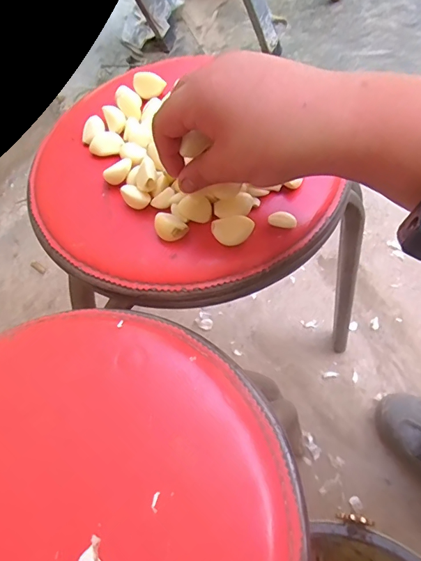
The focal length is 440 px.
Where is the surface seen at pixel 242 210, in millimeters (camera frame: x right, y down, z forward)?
(25, -56, 348)

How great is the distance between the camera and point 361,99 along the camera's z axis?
23.1 cm

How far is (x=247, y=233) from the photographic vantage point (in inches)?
12.86

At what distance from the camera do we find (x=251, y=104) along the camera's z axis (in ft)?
0.792

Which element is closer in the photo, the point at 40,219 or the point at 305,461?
the point at 40,219

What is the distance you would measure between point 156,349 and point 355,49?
1.245 m

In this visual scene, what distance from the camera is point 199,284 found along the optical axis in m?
0.330

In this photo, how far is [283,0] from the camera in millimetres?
1382

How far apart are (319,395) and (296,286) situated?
20.2cm

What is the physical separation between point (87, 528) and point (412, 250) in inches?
9.17

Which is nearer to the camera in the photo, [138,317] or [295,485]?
[295,485]

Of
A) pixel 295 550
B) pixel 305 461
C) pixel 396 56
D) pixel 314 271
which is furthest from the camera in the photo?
pixel 396 56

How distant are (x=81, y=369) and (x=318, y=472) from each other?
475 mm

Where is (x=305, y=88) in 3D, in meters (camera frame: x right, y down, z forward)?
(0.051, -0.104, 0.237)

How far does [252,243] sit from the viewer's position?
13.25 inches

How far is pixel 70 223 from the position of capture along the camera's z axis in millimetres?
371

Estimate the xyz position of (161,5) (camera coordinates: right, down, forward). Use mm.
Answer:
(-148, -828, 1321)

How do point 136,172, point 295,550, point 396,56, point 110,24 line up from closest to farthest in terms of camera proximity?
point 295,550, point 136,172, point 396,56, point 110,24

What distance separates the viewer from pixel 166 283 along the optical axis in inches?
13.07

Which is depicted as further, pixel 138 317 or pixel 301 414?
pixel 301 414

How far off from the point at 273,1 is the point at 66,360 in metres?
1.463

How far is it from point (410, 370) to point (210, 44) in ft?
3.845

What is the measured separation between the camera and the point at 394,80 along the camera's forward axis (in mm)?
232
